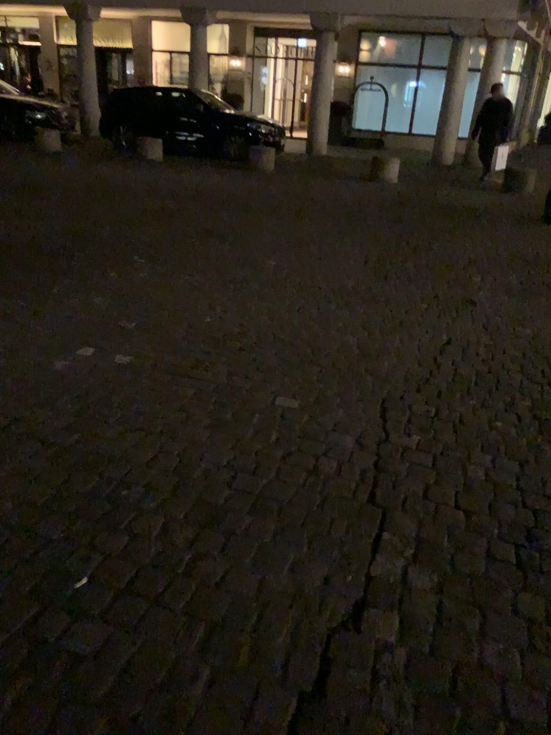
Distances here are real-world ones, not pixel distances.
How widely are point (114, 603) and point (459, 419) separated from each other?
166 cm

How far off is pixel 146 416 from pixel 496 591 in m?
1.42

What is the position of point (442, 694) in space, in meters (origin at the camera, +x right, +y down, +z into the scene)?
(0.38, 0.76, 1.38)

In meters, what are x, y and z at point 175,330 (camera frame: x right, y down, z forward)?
(-0.55, -0.16, 3.36)

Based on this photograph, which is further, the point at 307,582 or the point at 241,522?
the point at 241,522

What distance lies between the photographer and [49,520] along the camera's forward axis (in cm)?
183

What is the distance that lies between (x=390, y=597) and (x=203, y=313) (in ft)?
7.65

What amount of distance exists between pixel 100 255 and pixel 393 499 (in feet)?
11.0

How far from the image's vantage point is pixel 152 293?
3.93 meters

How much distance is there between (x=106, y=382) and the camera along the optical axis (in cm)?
270

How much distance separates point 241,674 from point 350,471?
0.93 meters

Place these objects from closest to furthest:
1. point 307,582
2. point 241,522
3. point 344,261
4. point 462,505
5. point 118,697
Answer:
1. point 118,697
2. point 307,582
3. point 241,522
4. point 462,505
5. point 344,261

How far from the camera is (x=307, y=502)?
2006 millimetres

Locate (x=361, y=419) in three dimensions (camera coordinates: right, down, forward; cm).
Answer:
(37, 25, 256)

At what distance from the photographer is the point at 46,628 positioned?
146cm

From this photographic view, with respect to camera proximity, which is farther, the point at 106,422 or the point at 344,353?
the point at 344,353

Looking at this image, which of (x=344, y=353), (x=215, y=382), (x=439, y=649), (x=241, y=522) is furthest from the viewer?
(x=344, y=353)

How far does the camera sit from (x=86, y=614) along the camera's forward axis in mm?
1511

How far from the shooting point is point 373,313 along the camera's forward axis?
12.8 feet

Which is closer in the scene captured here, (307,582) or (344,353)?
(307,582)

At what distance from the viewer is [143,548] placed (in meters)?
1.74

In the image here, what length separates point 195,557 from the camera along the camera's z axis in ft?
5.67

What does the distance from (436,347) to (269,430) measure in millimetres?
1404
